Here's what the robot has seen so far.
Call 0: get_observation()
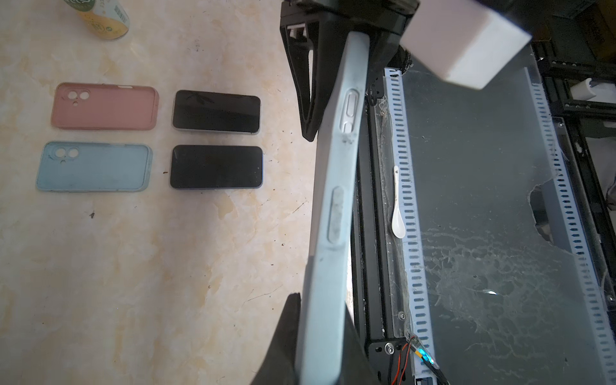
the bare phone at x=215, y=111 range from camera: 38.7 cm
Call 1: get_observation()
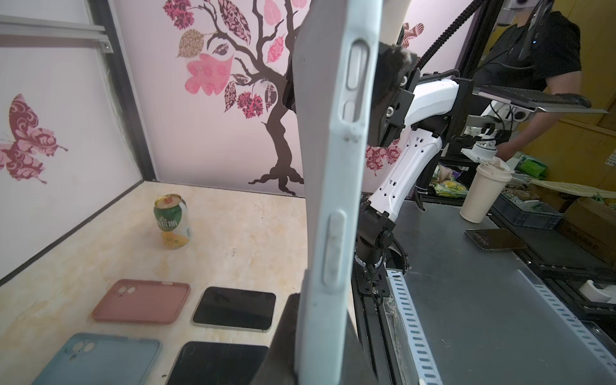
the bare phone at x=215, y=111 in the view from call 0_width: 6.8 cm
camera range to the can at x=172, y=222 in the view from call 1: 49.8 cm
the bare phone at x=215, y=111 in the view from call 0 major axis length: 14.7 cm
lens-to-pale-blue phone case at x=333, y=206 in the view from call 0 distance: 7.0 cm
